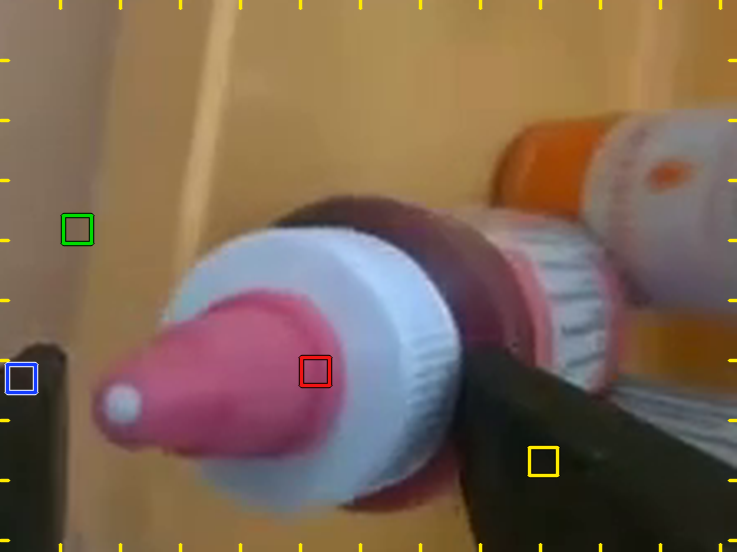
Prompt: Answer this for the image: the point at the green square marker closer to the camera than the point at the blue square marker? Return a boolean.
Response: False

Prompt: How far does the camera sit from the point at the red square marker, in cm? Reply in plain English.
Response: Around 9.5 cm.

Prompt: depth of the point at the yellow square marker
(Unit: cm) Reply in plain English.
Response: 9.2 cm or so.

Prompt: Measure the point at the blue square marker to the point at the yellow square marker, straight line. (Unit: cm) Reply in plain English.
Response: The distance is about 4.4 cm.

